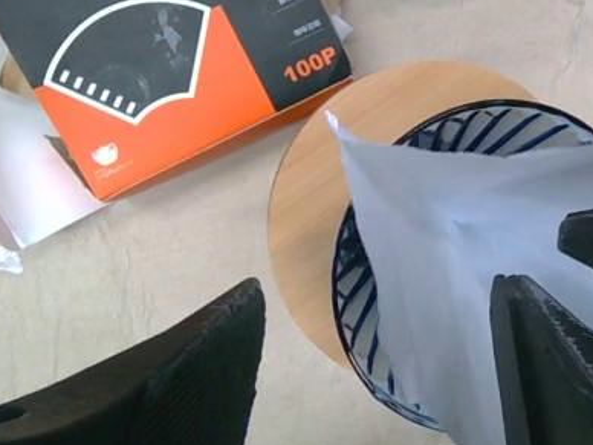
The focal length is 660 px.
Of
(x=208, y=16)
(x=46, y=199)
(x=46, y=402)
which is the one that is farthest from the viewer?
(x=46, y=199)

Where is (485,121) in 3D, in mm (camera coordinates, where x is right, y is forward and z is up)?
(57, 190, 30)

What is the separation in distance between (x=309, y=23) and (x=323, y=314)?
143 mm

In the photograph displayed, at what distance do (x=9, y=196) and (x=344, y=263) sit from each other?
20.5cm

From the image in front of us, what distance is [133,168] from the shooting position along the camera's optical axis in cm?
31.2

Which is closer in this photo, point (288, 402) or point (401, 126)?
point (401, 126)

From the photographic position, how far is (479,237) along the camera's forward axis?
15.7 cm

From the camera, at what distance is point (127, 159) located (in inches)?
12.25

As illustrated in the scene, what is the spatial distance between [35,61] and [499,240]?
23.0 centimetres

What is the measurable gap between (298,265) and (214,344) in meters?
0.123

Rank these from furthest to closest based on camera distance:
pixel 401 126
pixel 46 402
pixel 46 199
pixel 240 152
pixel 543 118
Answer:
pixel 240 152
pixel 46 199
pixel 401 126
pixel 543 118
pixel 46 402

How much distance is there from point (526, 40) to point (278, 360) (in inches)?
9.26

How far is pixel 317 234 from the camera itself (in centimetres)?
23.2

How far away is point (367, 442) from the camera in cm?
40.1

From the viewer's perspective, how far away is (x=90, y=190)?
0.322 m

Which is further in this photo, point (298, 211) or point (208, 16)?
point (208, 16)

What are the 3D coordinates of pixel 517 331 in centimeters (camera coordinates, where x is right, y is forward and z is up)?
(4.0, 11.6, -2.0)

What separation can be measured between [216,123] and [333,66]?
0.060 m

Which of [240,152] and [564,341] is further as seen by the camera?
[240,152]

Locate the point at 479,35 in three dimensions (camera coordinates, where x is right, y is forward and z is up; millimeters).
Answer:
(105, 363, 108)

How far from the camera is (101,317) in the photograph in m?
0.378

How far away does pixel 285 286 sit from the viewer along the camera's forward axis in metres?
0.235

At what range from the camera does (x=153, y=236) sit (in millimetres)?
372
